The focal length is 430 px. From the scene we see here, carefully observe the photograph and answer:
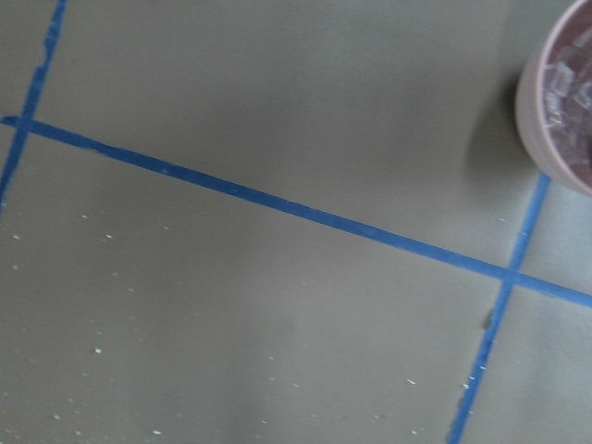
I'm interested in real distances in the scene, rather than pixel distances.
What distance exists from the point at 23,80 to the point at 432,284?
35.6cm

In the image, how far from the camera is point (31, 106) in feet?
1.072

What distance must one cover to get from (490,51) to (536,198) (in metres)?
0.123

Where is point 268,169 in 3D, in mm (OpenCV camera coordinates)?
(-22, -40, 335)

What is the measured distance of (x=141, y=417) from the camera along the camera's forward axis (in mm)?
339

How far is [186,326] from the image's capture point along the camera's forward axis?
0.338 m

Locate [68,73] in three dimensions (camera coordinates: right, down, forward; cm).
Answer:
(-17.5, -11.3, 32.7)

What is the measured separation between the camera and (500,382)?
348mm

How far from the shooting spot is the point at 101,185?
0.331 metres

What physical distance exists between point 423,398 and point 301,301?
0.417 feet

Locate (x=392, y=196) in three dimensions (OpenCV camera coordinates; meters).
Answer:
(0.076, -0.019, 0.339)

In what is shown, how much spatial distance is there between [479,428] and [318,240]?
204mm

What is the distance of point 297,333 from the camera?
0.341m

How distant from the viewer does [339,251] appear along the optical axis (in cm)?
33.9

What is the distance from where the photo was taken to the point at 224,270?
337mm

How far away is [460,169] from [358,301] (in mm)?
132

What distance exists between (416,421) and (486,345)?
83 millimetres

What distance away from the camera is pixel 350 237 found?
339 millimetres
